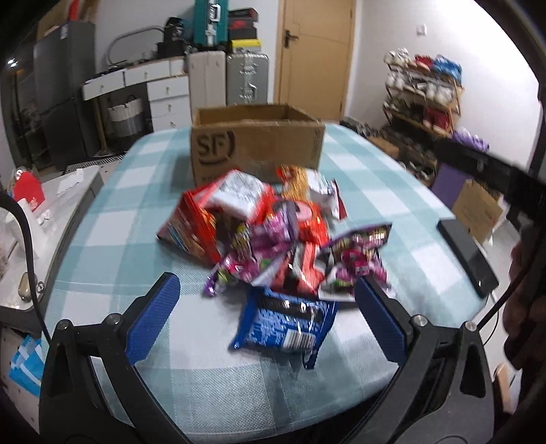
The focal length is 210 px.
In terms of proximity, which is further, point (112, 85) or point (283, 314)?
point (112, 85)

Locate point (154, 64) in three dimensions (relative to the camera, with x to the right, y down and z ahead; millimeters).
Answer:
(-894, -1194, 1168)

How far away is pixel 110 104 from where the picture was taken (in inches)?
53.01

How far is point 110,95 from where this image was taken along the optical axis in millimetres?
1279

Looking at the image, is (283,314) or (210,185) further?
(210,185)

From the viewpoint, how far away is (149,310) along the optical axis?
0.07 metres

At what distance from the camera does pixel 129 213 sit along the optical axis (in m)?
0.26

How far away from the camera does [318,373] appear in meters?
0.13

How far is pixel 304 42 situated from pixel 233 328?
2.59 metres

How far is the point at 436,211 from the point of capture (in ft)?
1.06

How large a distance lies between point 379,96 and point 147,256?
2.48 metres

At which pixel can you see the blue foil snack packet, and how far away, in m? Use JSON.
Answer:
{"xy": [285, 324], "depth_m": 0.147}

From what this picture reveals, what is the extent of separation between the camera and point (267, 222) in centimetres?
18.0

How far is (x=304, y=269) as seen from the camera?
0.19 meters

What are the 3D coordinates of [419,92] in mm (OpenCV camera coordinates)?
(1133, -910, 1044)

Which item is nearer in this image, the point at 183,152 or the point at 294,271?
the point at 294,271

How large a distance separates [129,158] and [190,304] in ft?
1.34

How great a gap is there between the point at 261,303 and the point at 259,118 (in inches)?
14.63
